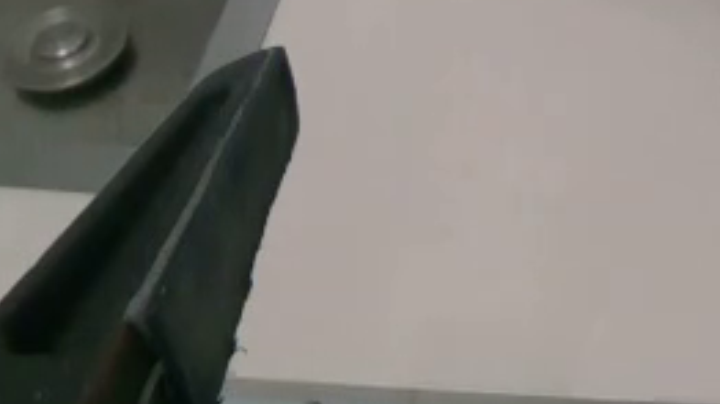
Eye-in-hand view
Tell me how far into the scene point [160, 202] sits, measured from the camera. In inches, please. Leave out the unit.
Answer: 4.1
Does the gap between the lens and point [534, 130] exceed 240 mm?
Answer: Yes.
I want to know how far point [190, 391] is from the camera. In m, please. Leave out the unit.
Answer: 0.098
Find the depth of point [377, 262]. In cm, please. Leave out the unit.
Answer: 34.3
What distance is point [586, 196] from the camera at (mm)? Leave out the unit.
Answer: 341
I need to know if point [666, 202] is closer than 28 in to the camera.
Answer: Yes.
